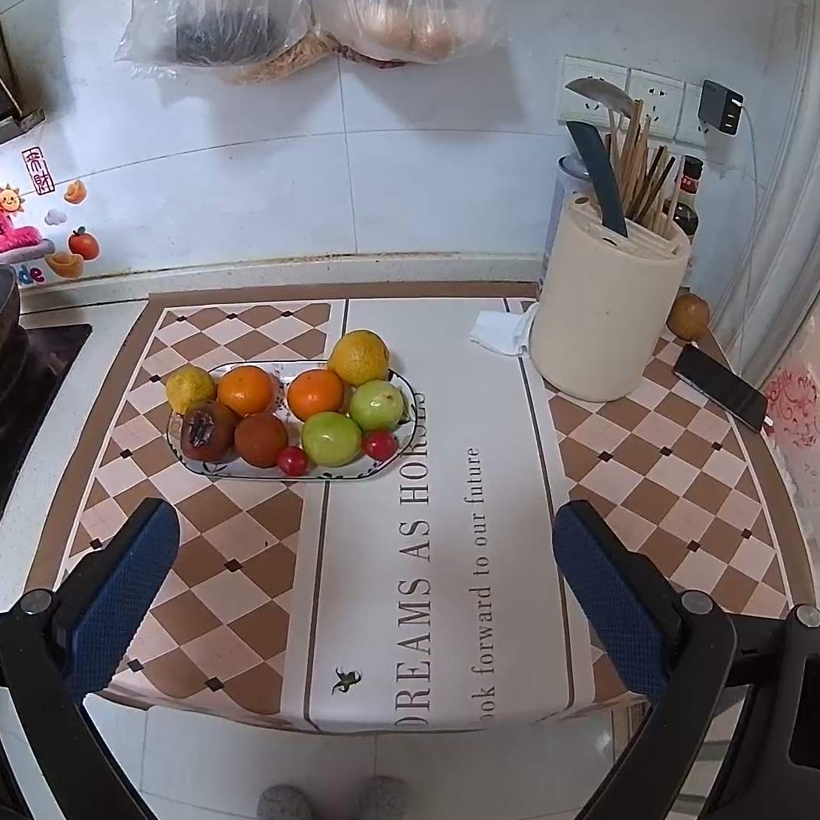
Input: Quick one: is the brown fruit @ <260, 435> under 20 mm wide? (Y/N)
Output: N
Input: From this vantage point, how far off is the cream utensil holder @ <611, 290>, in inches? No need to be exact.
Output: 16 in
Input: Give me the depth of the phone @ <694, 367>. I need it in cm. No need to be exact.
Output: 52 cm
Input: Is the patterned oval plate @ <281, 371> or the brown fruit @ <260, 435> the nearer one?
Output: the brown fruit
